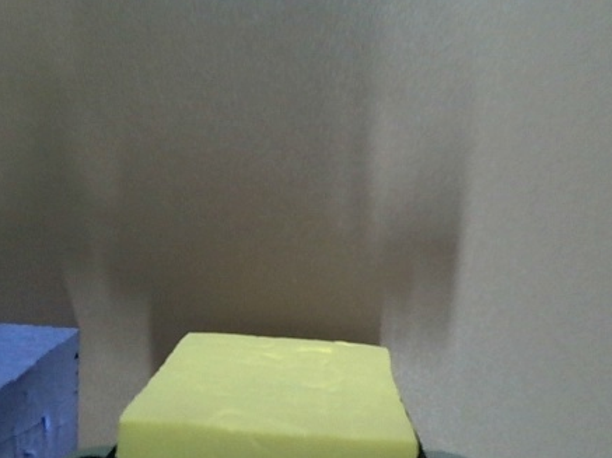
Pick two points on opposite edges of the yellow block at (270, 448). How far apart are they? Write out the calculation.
Real size ≈ 6.0 cm
Edges: (118, 448), (418, 448)
Size in pixels = 418 − 118 = 300 px
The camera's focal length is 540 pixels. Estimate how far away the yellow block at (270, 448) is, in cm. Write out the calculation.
Depth = focal length × real size ÷ size in pixels = 540 × 6.0 ÷ 300 = 10.8 cm
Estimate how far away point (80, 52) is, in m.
0.16
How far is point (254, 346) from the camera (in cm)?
14.8
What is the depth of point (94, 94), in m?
0.16
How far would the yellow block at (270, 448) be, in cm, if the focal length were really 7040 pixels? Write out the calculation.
Depth = focal length × real size ÷ size in pixels = 7040 × 6.0 ÷ 300 = 140.8 cm
